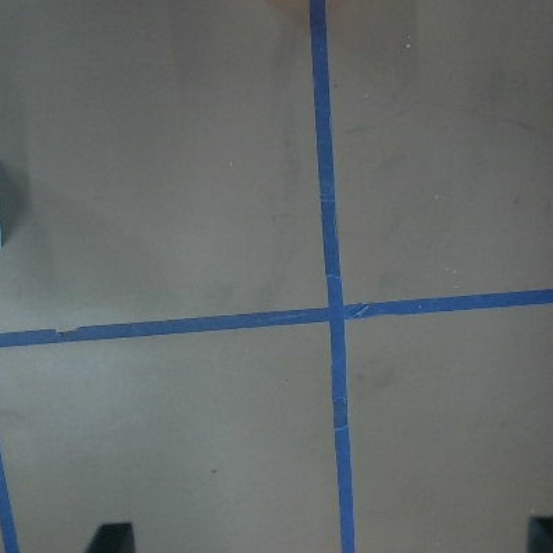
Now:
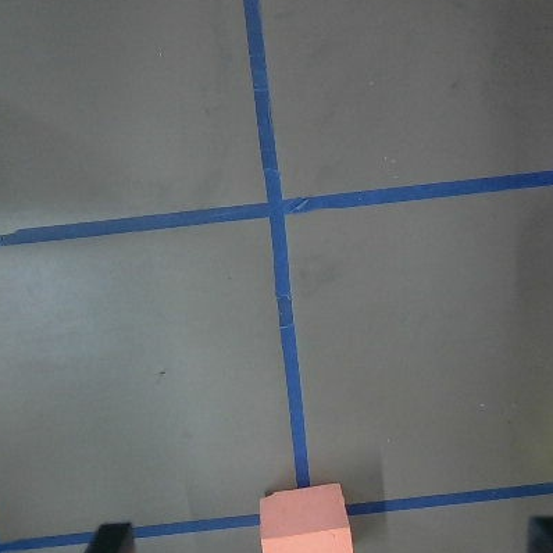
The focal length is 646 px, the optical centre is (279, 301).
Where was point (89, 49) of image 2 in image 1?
[162, 157]
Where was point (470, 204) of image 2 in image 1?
[528, 315]
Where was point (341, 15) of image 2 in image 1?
[409, 133]
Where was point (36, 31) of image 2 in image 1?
[111, 138]
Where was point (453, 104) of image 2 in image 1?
[515, 219]
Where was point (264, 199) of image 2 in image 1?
[325, 304]
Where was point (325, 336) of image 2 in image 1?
[379, 439]
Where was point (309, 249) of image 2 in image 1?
[367, 353]
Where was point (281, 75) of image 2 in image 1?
[348, 187]
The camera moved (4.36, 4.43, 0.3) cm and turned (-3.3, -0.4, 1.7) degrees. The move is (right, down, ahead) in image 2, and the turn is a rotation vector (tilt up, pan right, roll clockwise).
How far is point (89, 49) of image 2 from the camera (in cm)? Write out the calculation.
Same point in image 1: (162, 157)
Lens distortion: small
Without the rotation = (162, 157) rotated by (3.3, 0.4, -1.7) degrees = (160, 121)
Disparity in y = 121 - 49 = 72 px
Pixels from centre = 121 - 301 = -180 px
Depth = (focal length * move down - pixels from centre * move ahead) / disparity = (646 * 4.43 - (-180) * 0.3) / 72 = (2861.78 - (-54)) / 72 = 2915.78 / 72 = 40.5 cm
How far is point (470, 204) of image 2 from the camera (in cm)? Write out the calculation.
Same point in image 1: (528, 315)
Lens distortion: small
Without the rotation = (528, 315) rotated by (3.3, 0.4, -1.7) degrees = (533, 270)
Disparity in y = 270 - 204 = 66 px
Pixels from centre = 270 - 301 = -31 px
Depth = (focal length * move down - pixels from centre * move ahead) / disparity = (646 * 4.43 - (-31) * 0.3) / 66 = (2861.78 - (-9.3)) / 66 = 2871.08 / 66 = 43.5 cm
